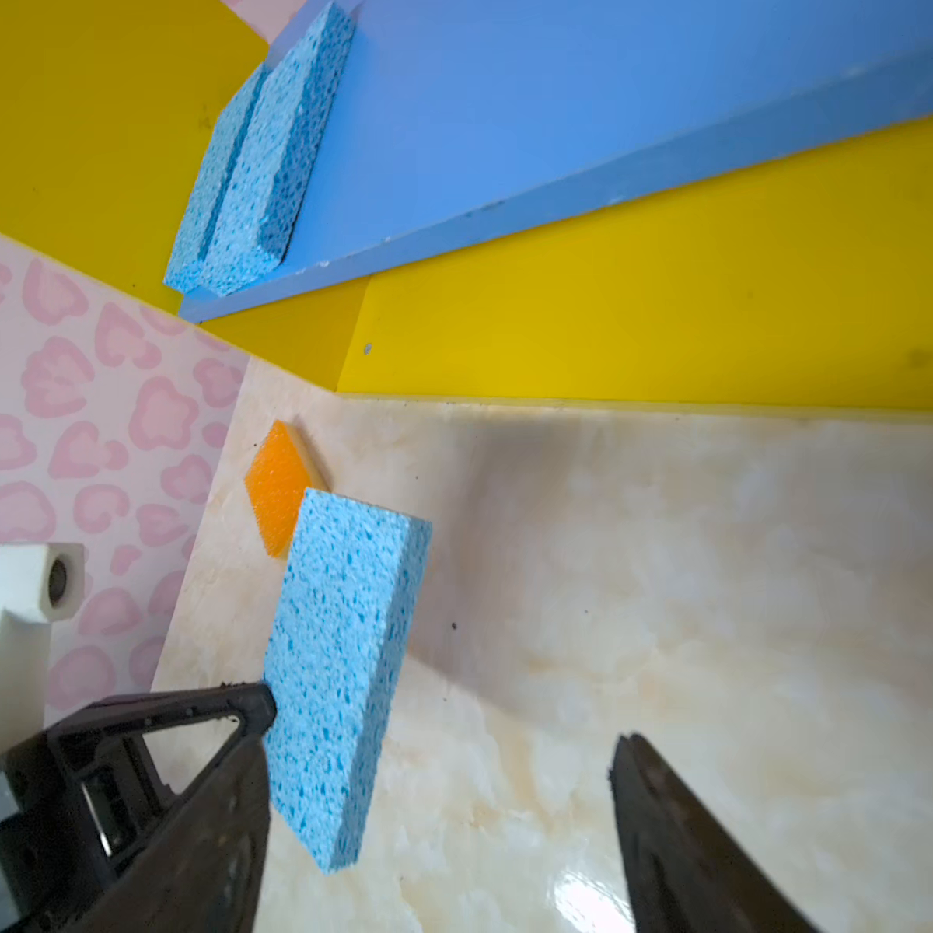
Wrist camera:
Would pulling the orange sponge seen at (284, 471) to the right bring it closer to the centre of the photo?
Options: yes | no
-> yes
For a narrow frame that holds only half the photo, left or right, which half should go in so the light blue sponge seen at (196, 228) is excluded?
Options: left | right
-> right
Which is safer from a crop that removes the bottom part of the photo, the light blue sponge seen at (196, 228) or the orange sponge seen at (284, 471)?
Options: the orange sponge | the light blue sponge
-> the light blue sponge
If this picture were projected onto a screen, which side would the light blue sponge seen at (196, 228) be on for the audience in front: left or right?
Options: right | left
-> left
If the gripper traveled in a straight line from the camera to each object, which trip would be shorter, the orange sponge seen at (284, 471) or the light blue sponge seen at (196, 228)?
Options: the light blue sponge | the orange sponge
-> the light blue sponge
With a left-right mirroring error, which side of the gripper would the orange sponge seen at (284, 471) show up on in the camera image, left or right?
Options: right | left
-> right
